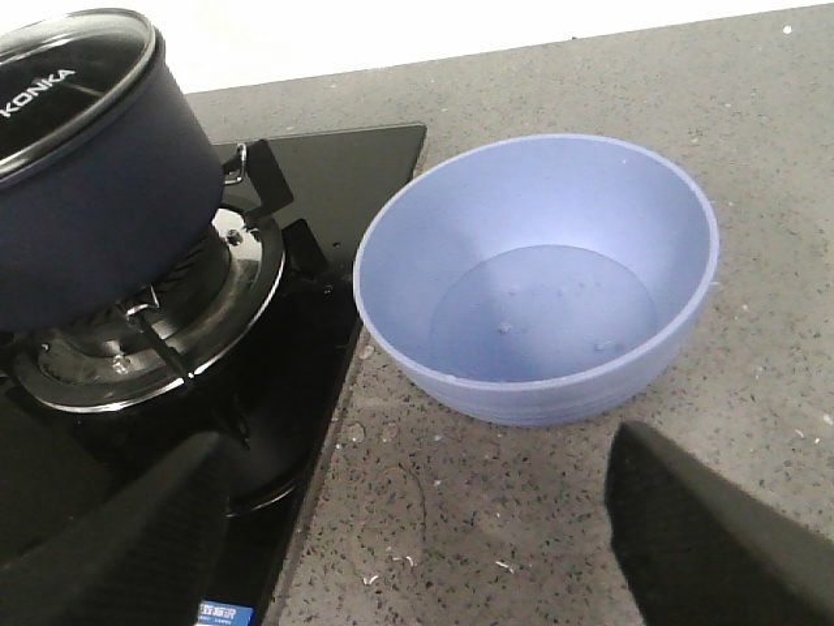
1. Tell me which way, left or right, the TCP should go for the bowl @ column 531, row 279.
Right.
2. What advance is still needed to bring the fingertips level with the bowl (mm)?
About 211 millimetres.
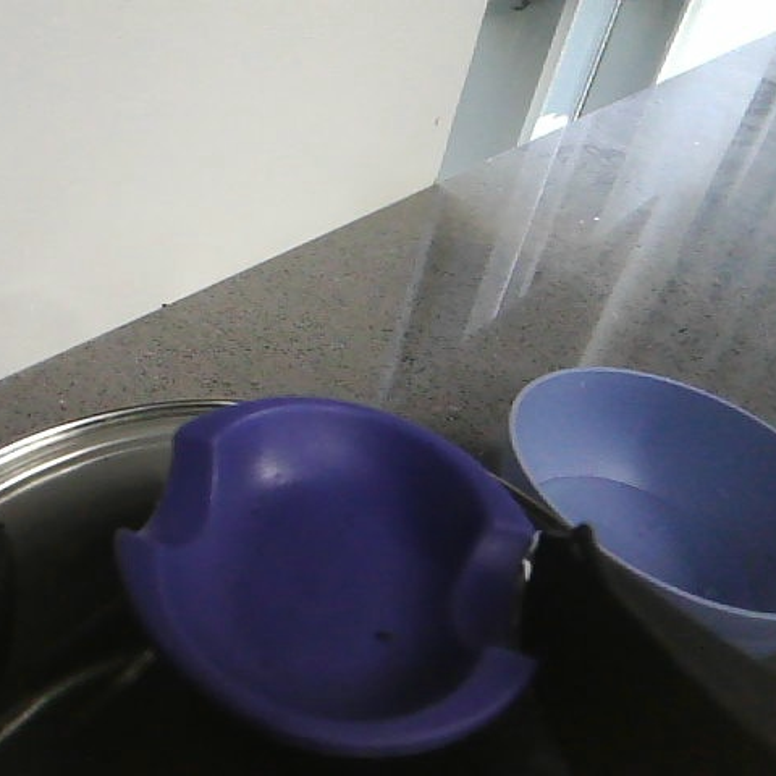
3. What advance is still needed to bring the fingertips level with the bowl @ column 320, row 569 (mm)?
About 6 millimetres.
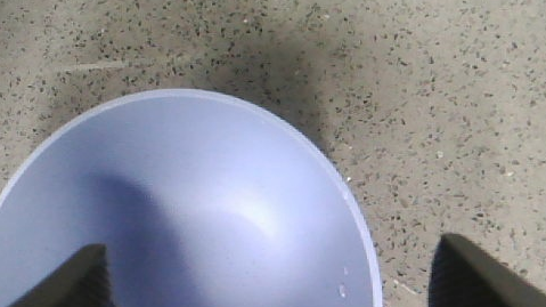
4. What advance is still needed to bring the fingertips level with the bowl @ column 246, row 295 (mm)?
About 109 millimetres.
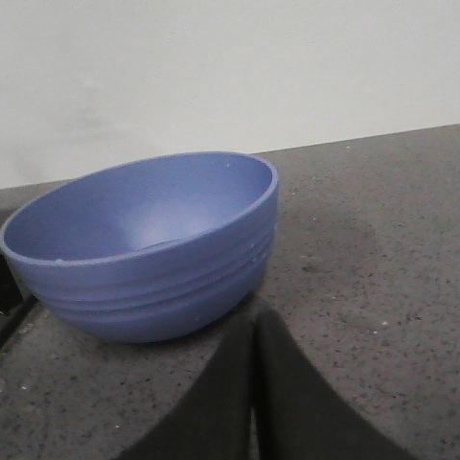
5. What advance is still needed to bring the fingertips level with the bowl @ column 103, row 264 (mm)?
About 73 millimetres.
